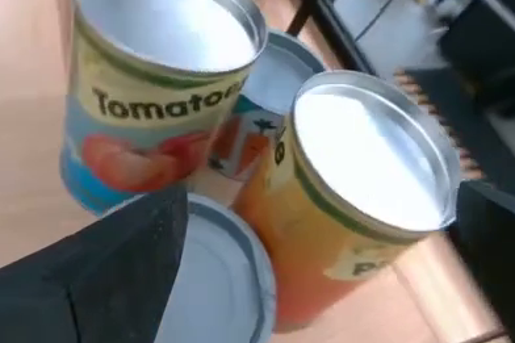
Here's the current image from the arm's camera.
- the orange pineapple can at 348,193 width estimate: 3.2 in
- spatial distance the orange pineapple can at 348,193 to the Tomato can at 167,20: 3.4 in
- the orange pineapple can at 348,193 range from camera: 5.2 in
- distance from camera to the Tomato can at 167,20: 5.8 in
